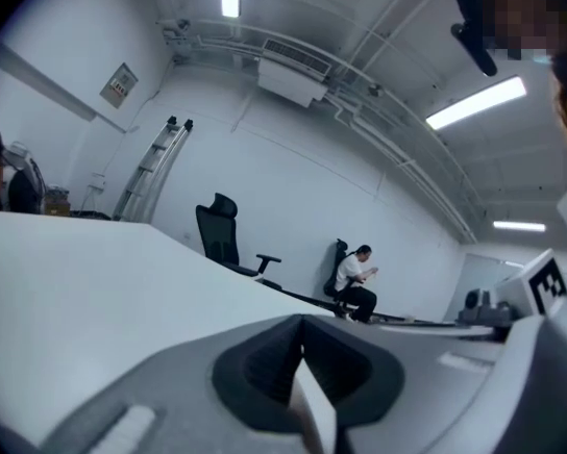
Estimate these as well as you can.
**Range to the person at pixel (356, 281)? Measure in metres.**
1.65

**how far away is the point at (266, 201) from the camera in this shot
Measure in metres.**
2.08

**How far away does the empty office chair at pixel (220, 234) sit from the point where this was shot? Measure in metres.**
1.22

